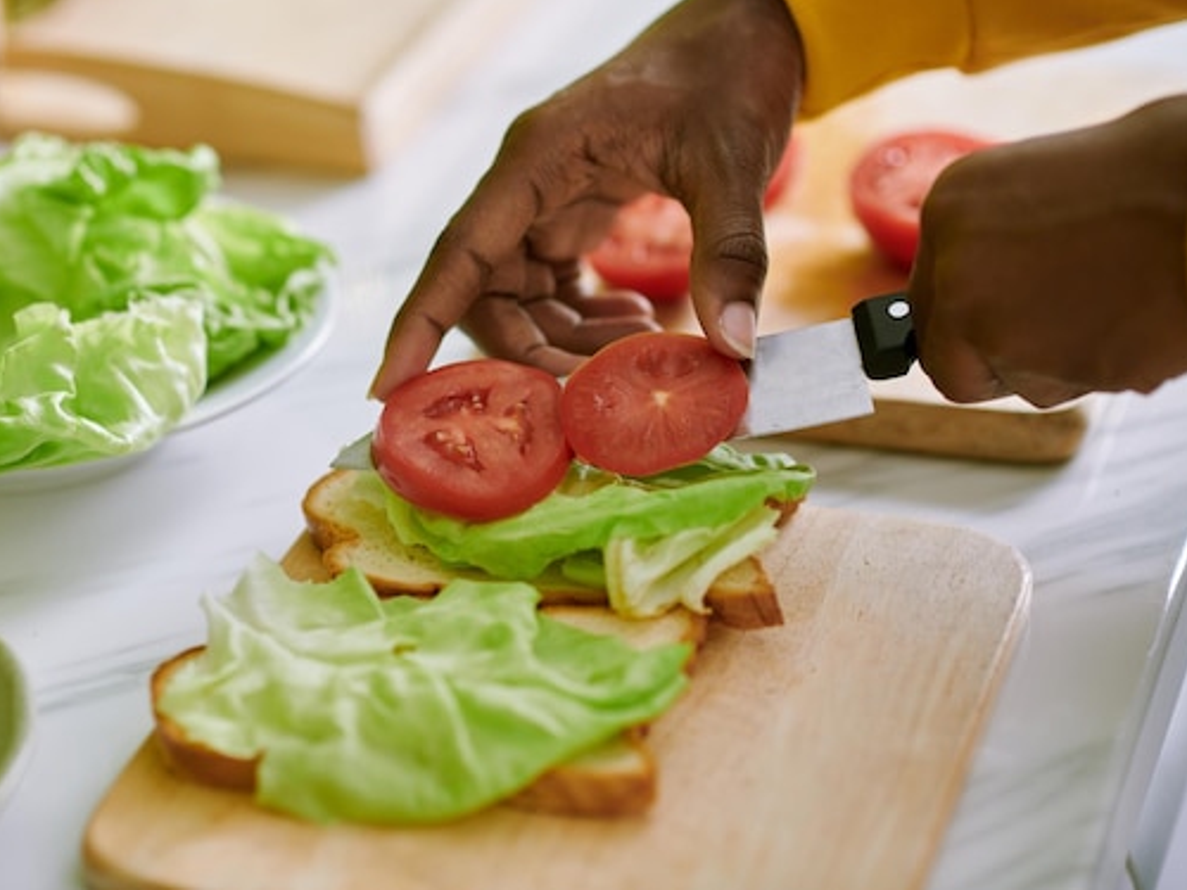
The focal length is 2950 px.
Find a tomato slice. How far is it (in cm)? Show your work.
Location: (473, 440)
Opposite edges: (371, 449), (561, 430)
Span in pixels = √((561 − 371)² + (449 − 430)²) = 191 px
True span ≈ 6.5 cm
Distance = focal length × true span / span in pixels = 2950 × 6.5 / 191 = 100.4 cm
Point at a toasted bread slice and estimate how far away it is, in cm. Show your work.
Location: (549, 793)
Opposite edges: (160, 736), (644, 727)
Span in pixels = √((644 − 160)² + (736 − 727)²) = 484 px
True span ≈ 14.5 cm
Distance = focal length × true span / span in pixels = 2950 × 14.5 / 484 = 88.4 cm
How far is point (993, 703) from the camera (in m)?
0.949
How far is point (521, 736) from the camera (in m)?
0.887
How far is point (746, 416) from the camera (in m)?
1.006
